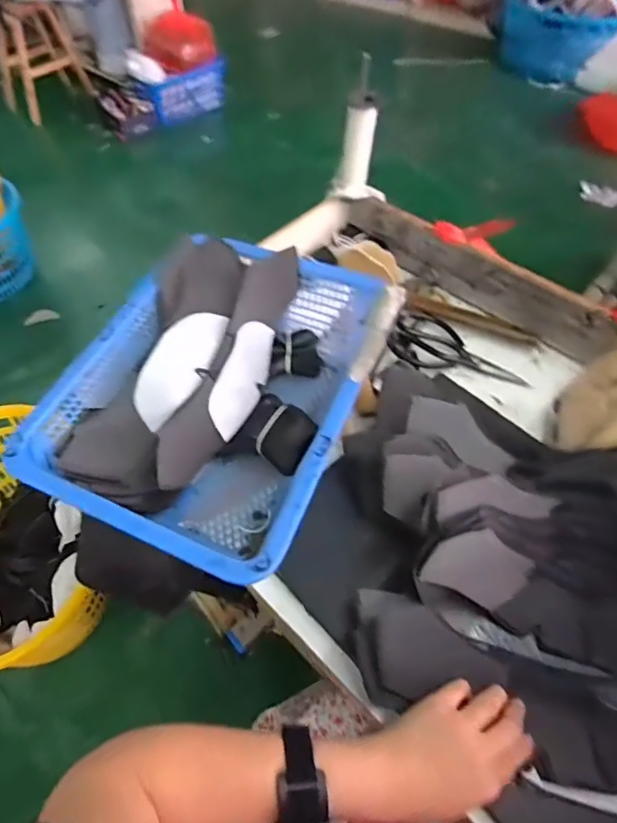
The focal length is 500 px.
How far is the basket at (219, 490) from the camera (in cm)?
58.6
